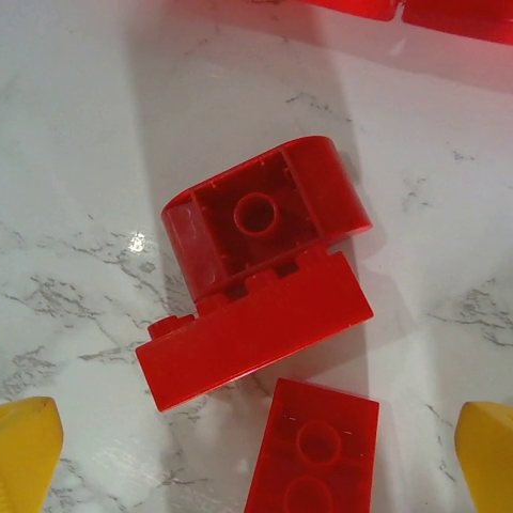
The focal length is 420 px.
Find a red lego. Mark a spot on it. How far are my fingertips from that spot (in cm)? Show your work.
Where the fingertips would meet: pixel (258, 422), depth ~ 9.3 cm
Red lego: pixel (316, 456), depth ~ 12.0 cm
Forward = object depth - fingertip depth = 12.0 - 9.3 = 2.7 cm
Right of the fingertips ~ 1.7 cm
Down from the fingertips ~ 2.1 cm
Straight-line distance = sqrt(forward**2 + right**2 + down**2) = sqrt(2.7**2 + 1.7**2 + 2.1**2) = 3.8 cm
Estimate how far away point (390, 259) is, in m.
0.138
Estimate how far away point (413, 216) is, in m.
0.138
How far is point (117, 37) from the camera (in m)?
0.164
